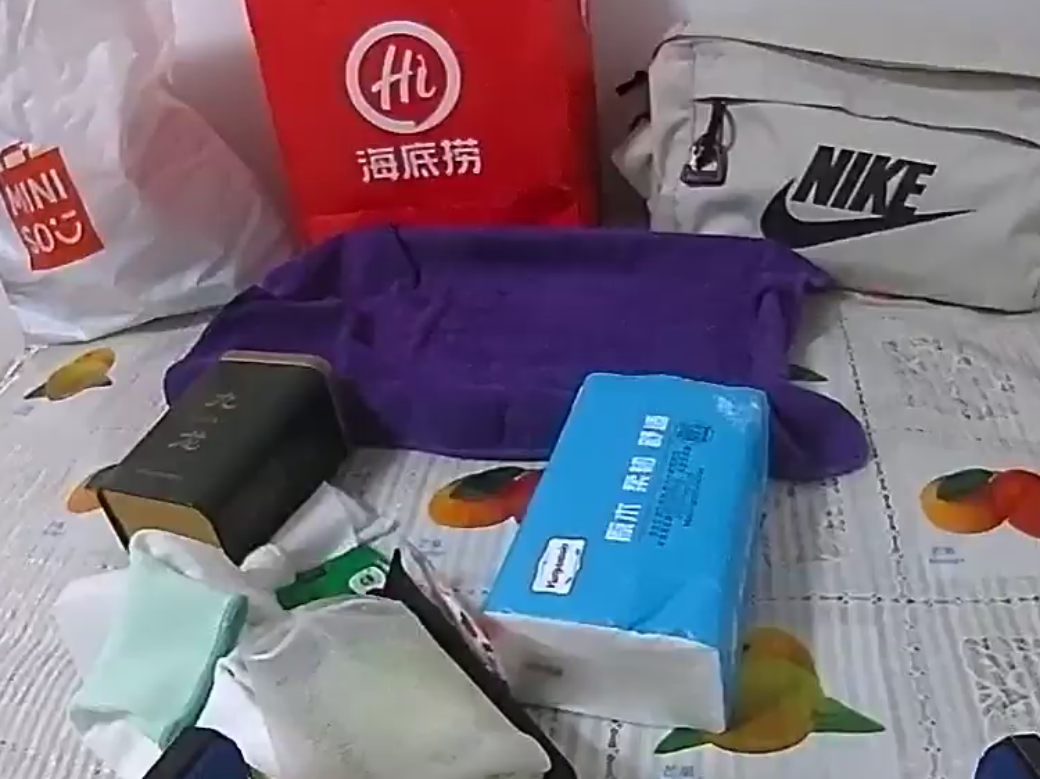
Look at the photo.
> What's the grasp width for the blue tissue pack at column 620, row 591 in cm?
8.9 cm.
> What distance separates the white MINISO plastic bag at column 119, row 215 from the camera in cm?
51.4 cm.
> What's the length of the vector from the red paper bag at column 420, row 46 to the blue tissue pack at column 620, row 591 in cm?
42.4 cm.
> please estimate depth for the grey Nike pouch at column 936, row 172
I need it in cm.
51.3 cm.
